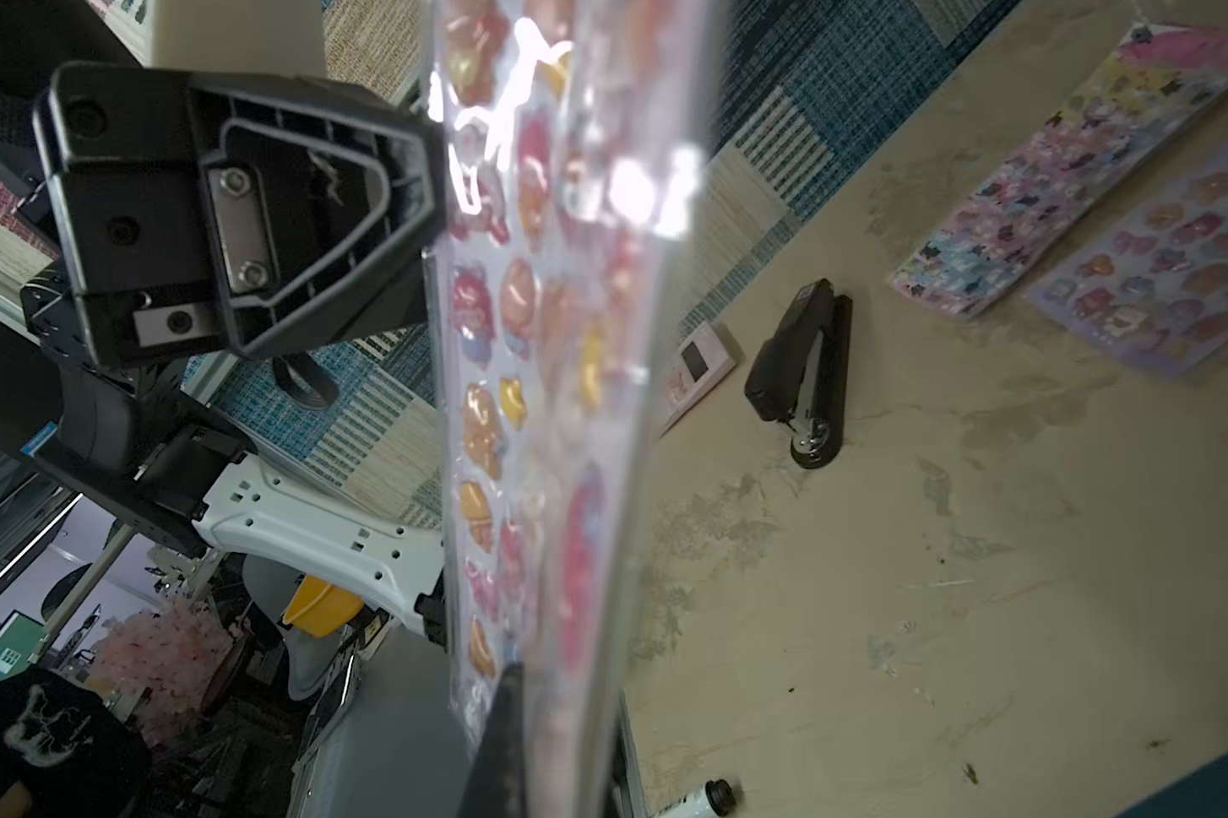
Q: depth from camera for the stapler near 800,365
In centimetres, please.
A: 42cm.
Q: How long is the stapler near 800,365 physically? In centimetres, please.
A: 13cm.
